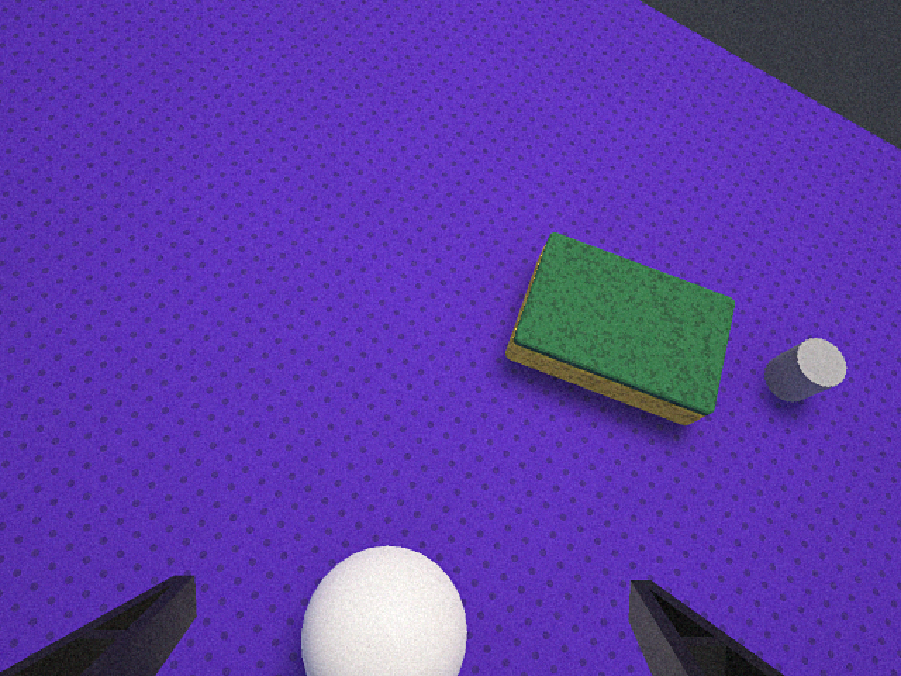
**Camera view: the cap left or right of the gripper?**
right

**What is the depth gap between the gripper fingertips and the cap, along the approach direction only?**
199 millimetres

**From this vantage point, how far off is the ball?**
225 millimetres

